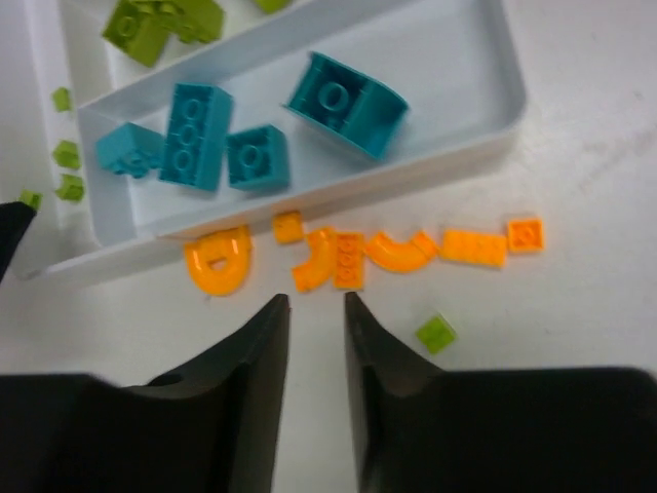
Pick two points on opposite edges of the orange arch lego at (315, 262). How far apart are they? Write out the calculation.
Actual size ≈ 4.2 cm
Opposite edges: (303, 292), (331, 228)
Size in pixels = √((331 − 303)² + (292 − 228)²) = 70 px
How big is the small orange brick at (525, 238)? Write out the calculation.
Actual size ≈ 1.7 cm
Opposite edges: (524, 218), (527, 252)
Size in pixels = √((527 − 524)² + (252 − 218)²) = 34 px
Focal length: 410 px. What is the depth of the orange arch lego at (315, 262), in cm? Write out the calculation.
Distance from the camera = focal length × actual size / size in pixels = 410 × 4.2 / 70 = 24.6 cm
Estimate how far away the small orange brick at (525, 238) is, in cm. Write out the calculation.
Distance from the camera = focal length × actual size / size in pixels = 410 × 1.7 / 34 = 20.5 cm
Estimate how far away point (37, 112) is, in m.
0.33
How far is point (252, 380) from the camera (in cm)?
8.2
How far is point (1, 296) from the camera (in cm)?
35.2
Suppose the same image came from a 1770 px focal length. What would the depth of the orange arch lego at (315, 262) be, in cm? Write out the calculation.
Distance from the camera = focal length × actual size / size in pixels = 1770 × 4.2 / 70 = 106.2 cm
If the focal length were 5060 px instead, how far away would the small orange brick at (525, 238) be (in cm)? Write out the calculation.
Distance from the camera = focal length × actual size / size in pixels = 5060 × 1.7 / 34 = 253.0 cm
